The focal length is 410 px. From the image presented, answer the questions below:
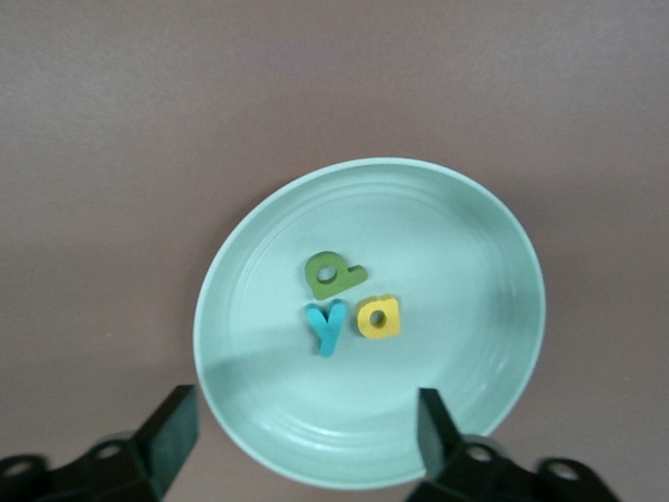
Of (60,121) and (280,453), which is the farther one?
(280,453)

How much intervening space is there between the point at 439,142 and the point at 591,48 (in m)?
0.10

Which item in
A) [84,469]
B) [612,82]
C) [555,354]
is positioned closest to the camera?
[84,469]

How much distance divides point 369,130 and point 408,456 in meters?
0.20

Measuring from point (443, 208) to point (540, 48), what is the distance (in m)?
0.10

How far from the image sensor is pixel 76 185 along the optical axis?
0.21 m

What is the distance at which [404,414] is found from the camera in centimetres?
26.2

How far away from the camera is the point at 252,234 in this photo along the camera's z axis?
0.21 meters

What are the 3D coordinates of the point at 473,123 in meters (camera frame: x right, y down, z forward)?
(0.077, -0.073, 0.230)

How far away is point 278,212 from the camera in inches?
8.36

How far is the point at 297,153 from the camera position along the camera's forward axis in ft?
0.72

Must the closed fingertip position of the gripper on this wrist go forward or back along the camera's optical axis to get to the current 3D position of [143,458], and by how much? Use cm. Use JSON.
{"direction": "back", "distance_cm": 5.1}

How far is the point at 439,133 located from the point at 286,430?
199mm

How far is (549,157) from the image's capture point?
0.24 m

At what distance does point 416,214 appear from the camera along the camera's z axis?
0.23m

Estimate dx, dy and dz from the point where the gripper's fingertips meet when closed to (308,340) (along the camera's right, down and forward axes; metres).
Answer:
(-0.006, -0.007, 0.079)

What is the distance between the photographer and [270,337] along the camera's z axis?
0.24 meters

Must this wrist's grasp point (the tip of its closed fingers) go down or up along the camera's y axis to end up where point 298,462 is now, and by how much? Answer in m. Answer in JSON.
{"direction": "down", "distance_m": 0.068}

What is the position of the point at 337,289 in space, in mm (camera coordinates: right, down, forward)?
(0, 21, 234)

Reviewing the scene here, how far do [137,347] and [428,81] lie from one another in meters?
0.22

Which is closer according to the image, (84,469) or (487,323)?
(84,469)

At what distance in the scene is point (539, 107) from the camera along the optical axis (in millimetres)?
232

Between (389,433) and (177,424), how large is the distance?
0.17 metres

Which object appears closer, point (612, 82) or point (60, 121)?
point (60, 121)

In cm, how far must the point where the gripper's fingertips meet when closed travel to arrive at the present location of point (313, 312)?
7.4

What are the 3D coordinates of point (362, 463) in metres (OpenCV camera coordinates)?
(0.016, 0.134, 0.256)

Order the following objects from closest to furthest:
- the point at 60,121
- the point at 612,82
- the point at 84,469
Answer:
the point at 84,469 < the point at 60,121 < the point at 612,82
